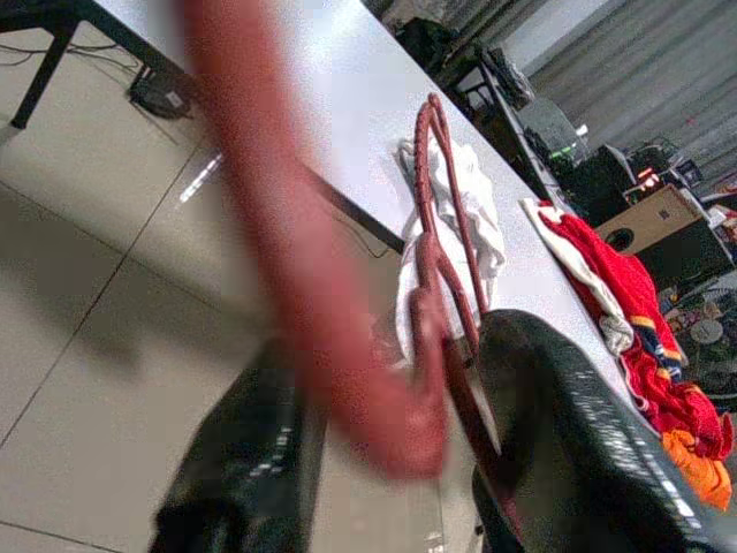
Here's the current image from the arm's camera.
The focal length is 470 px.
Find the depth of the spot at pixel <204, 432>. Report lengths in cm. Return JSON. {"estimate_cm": 6.8}
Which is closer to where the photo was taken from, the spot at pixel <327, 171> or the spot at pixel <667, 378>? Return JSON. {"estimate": "spot at pixel <327, 171>"}
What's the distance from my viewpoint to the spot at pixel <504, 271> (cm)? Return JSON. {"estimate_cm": 65.3}
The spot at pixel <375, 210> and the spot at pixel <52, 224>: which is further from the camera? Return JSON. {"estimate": "spot at pixel <52, 224>"}
